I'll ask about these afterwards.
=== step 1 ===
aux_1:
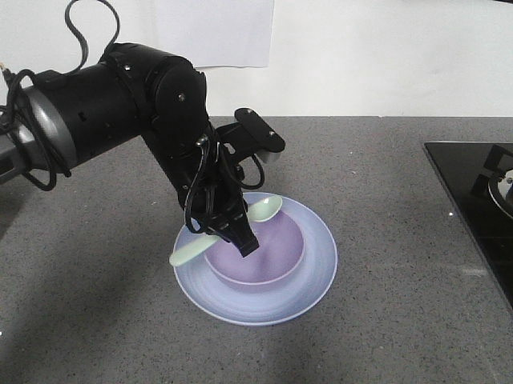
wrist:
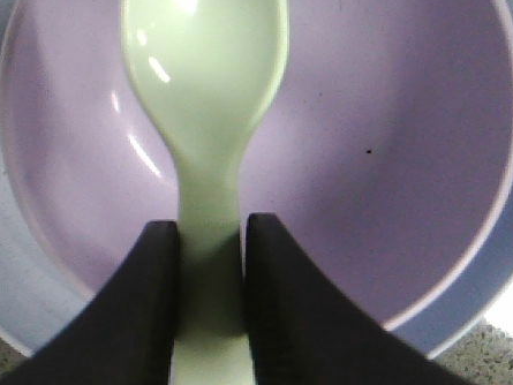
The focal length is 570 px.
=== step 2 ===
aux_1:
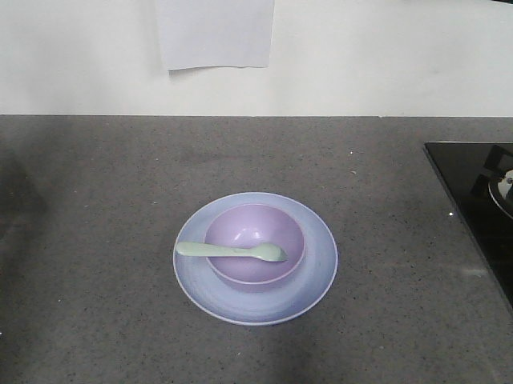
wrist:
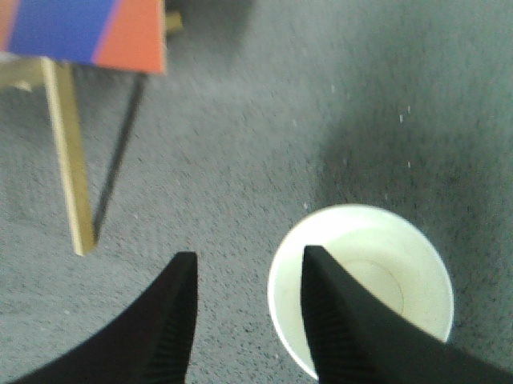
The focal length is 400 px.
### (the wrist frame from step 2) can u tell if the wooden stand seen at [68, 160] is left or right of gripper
left

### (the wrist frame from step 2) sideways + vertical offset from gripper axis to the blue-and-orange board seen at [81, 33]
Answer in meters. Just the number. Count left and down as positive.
[0.111, -0.062]

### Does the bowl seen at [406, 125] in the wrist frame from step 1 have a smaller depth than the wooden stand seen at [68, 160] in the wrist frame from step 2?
Yes

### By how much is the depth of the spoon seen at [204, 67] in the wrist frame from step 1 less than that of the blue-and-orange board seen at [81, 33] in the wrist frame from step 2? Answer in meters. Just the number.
0.147

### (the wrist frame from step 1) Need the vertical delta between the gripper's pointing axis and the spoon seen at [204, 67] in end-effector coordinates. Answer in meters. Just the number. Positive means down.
-0.034

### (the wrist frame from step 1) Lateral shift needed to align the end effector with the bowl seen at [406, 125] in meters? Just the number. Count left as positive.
-0.060

